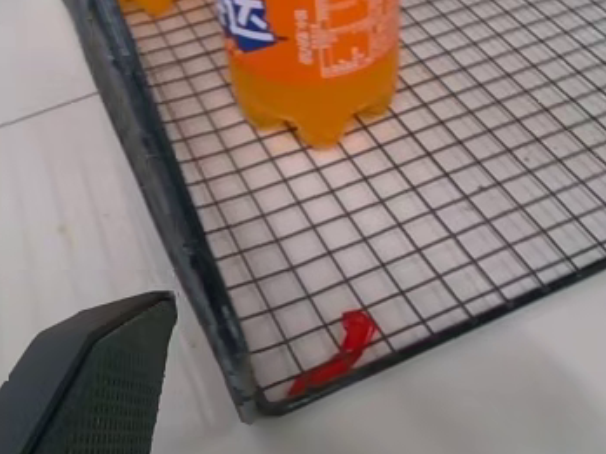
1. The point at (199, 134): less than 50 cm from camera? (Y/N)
Y
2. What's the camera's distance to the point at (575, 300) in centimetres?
roughly 19.7 cm
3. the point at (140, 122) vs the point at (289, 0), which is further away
the point at (289, 0)
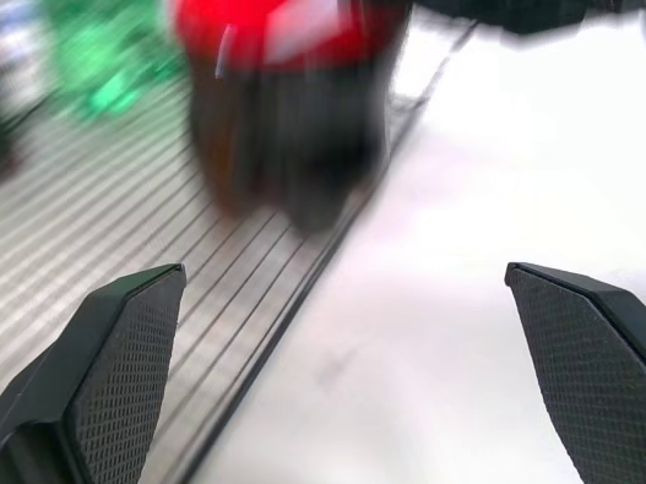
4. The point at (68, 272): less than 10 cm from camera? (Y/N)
N
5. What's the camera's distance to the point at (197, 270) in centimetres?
roughly 24.1 cm
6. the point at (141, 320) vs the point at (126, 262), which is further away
the point at (126, 262)
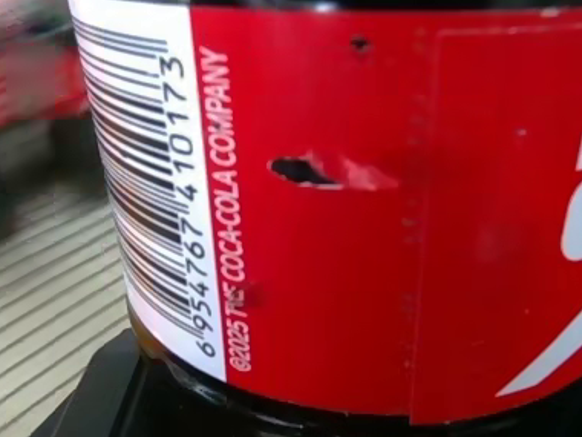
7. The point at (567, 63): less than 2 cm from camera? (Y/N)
N
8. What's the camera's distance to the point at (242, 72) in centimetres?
roughly 5.2 cm
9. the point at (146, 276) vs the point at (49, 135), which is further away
the point at (49, 135)
